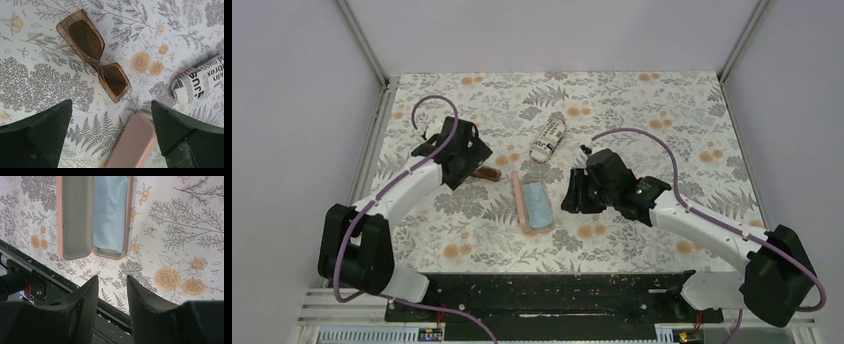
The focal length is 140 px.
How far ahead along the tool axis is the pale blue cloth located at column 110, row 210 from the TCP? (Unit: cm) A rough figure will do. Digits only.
15
